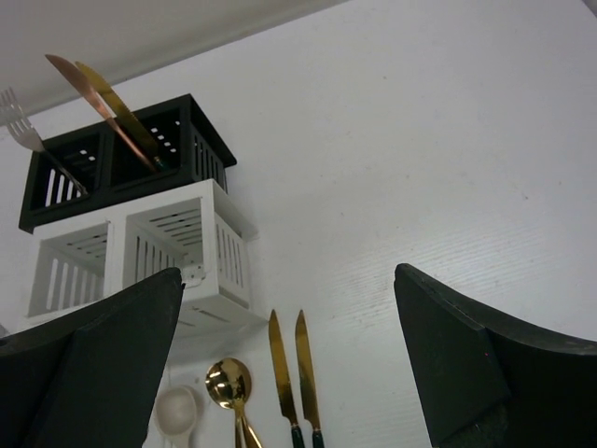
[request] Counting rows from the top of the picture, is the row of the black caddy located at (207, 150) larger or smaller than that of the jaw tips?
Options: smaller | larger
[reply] smaller
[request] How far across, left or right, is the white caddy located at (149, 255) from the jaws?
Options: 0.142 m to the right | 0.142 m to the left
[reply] 0.142 m to the left
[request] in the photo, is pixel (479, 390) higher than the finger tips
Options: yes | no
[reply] no
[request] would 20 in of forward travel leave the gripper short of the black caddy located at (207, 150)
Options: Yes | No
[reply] No
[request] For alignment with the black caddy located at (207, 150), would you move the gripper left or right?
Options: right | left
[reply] left
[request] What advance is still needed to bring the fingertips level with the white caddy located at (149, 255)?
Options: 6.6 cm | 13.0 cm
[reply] 13.0 cm
